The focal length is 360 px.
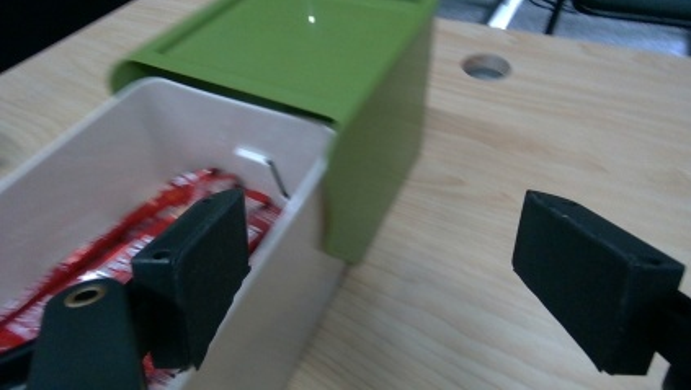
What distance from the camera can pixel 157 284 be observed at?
0.201ft

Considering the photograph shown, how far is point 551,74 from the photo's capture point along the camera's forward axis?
0.357m

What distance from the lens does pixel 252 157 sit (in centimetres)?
20.7

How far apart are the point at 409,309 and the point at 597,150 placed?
0.210 m

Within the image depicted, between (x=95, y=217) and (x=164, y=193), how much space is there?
40 millimetres

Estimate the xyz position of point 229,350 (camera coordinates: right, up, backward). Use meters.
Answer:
(-0.041, -0.055, -0.126)

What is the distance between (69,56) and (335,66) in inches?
19.24

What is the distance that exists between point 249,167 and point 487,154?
7.75 inches

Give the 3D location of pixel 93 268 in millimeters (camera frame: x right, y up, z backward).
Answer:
(-129, -38, -180)

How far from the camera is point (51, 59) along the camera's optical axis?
471mm

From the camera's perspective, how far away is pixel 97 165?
19.3 cm

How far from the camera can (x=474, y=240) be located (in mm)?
250

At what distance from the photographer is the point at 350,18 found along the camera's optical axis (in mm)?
205

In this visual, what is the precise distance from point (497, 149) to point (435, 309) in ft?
0.504

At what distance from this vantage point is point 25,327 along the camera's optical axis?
0.155m

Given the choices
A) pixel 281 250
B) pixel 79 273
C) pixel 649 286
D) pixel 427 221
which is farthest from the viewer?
pixel 427 221

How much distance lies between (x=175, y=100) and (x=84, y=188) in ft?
0.224

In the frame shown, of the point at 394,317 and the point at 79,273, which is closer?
the point at 79,273

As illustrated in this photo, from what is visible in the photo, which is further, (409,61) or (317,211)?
(409,61)

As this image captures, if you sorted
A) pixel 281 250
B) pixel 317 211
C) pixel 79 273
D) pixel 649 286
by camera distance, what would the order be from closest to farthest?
pixel 649 286
pixel 281 250
pixel 317 211
pixel 79 273

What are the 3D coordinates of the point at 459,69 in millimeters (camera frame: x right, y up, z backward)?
(122, 134, -376)

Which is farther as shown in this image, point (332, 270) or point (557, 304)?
point (332, 270)

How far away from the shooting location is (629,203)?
0.257 metres
